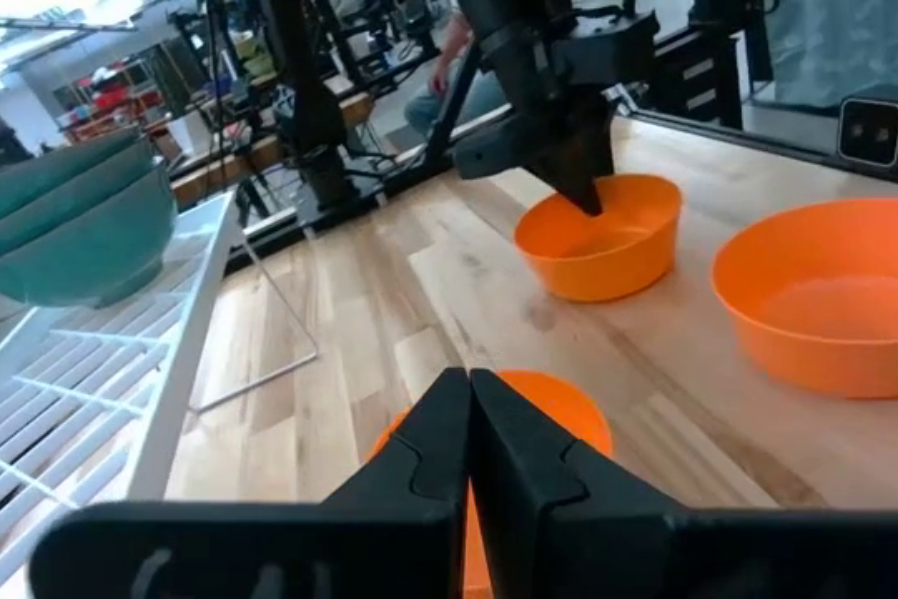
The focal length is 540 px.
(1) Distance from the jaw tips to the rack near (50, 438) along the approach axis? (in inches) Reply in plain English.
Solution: In the gripper's forward direction, the gap from the tips to the rack near (50, 438) measures 3 inches.
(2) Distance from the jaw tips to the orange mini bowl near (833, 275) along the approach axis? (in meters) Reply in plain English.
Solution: Projected onto the approach axis, the distance from the fingertips to the orange mini bowl near (833, 275) comes to 0.20 meters.
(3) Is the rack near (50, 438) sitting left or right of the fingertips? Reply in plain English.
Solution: In this image, the rack near (50, 438) sits on the gripper's left.
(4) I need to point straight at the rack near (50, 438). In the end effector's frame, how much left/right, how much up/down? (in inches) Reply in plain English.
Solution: The sideways and vertical offset from the gripper's axis to the rack near (50, 438) is 6 inches to the left and 2 inches down.
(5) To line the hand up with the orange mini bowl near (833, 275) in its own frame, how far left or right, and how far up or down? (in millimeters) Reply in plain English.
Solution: Aligning the claw with the orange mini bowl near (833, 275) in gripper coordinates takes 225 millimeters to the right and 34 millimeters down.
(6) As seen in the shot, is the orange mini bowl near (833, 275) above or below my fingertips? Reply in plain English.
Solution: The orange mini bowl near (833, 275) appears above the fingertips in the shot.
